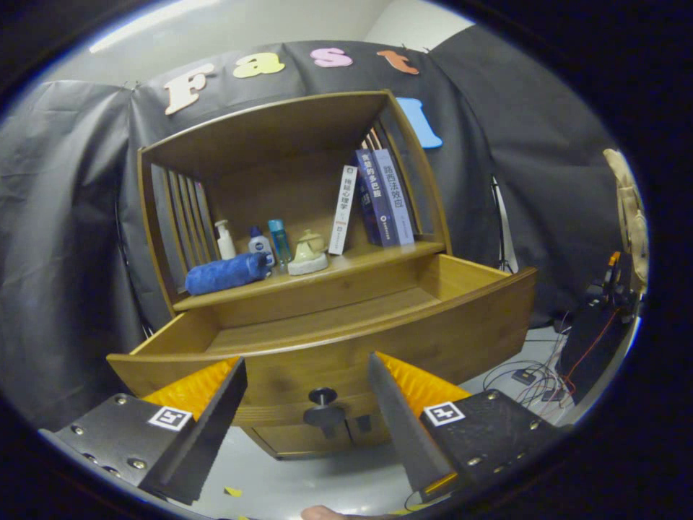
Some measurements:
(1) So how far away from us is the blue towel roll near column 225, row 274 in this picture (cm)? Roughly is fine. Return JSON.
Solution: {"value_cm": 41}
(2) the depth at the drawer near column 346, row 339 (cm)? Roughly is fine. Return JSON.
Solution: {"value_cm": 17}
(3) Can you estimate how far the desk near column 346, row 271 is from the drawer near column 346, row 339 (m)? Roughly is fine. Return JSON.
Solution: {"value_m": 0.23}
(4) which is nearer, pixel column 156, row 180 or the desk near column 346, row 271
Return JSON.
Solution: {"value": "desk near column 346, row 271"}
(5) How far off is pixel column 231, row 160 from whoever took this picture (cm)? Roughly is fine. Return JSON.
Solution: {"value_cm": 56}
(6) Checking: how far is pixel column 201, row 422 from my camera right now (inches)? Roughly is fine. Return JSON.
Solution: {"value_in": 2}
